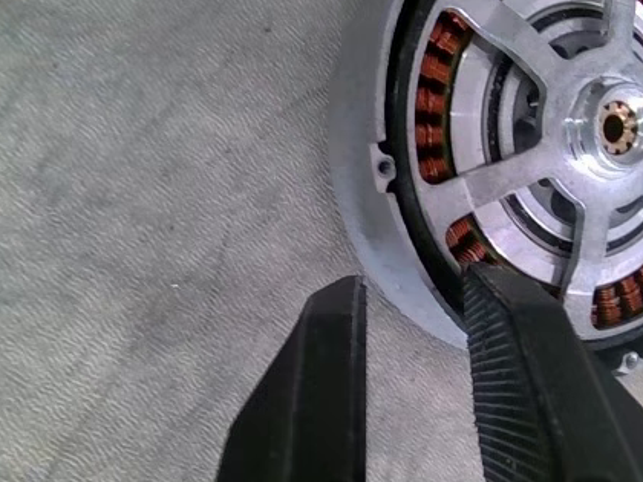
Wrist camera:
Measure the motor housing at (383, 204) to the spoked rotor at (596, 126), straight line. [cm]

about 4.3 centimeters

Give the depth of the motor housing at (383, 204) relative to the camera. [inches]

about 4.0 inches

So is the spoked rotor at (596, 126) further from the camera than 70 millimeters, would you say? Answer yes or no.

yes

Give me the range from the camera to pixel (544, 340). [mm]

about 71 millimeters

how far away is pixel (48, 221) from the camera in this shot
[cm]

about 10.3 centimeters

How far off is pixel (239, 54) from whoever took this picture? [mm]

about 114 millimeters

